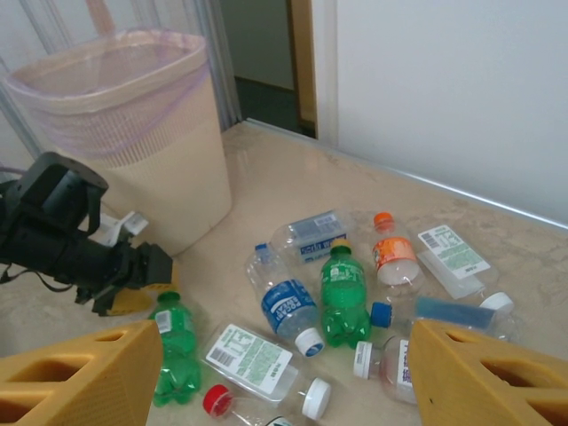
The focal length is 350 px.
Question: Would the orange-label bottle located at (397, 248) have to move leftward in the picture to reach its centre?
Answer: yes

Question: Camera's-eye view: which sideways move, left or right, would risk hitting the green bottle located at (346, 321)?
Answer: right

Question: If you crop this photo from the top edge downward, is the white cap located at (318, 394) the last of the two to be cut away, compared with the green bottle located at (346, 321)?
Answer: yes

